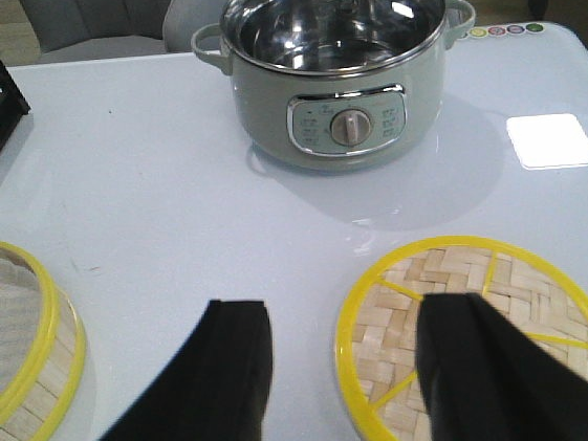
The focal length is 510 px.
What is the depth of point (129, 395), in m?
0.423
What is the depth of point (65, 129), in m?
0.670
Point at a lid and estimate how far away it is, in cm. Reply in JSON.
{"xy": [373, 20], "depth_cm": 56.8}
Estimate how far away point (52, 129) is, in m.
0.671
